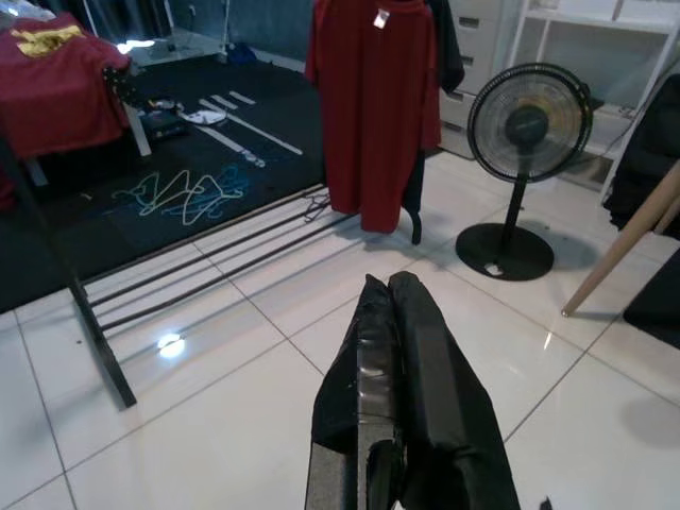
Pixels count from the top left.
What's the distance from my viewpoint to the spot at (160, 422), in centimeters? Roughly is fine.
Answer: 98 cm or so.
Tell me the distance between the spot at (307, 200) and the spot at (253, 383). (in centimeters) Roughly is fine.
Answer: I get 86 cm.
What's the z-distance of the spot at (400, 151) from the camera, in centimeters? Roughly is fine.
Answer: About 120 cm from the camera.
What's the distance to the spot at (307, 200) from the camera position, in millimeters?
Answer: Roughly 1732 mm.
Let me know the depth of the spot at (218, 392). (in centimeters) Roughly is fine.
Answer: That's 104 cm.
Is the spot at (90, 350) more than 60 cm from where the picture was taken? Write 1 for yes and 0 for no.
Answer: 1
